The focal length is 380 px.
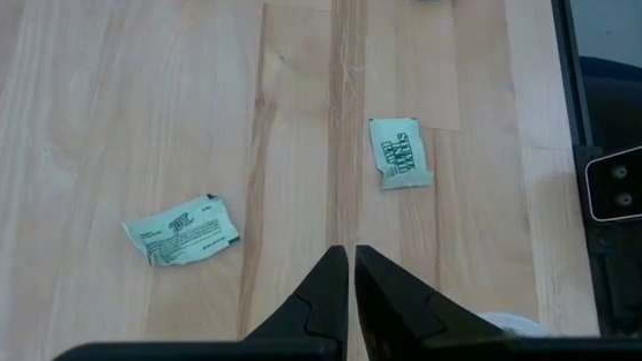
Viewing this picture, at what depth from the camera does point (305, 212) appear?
8.66 inches

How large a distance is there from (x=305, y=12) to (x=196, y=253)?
0.175 meters

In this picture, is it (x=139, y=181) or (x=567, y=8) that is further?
(x=567, y=8)

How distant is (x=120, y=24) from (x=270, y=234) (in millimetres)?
159

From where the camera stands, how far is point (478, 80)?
273 mm

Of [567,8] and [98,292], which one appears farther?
[567,8]

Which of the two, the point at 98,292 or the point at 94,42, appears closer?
the point at 98,292

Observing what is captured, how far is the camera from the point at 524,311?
0.760ft

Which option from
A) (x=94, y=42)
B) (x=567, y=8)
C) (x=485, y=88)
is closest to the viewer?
(x=94, y=42)

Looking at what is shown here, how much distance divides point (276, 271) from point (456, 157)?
5.53 inches

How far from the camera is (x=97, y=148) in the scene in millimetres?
206

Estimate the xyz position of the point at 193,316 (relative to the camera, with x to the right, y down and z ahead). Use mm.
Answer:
(-67, 72, 192)

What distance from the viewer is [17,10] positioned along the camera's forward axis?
21.8cm

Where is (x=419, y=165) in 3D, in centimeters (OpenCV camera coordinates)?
(6.3, -0.9, 24.1)

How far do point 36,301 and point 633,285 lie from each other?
346 millimetres

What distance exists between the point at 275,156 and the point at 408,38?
132 millimetres

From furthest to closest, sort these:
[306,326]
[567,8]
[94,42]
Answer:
[567,8] > [94,42] > [306,326]

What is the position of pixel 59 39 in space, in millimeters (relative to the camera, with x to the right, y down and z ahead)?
(-154, -83, 218)

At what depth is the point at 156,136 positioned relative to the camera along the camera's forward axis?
0.214m

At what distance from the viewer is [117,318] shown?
0.606 feet

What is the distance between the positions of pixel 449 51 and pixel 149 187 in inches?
8.79

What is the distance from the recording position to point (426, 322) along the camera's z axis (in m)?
0.062

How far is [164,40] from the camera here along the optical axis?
232mm
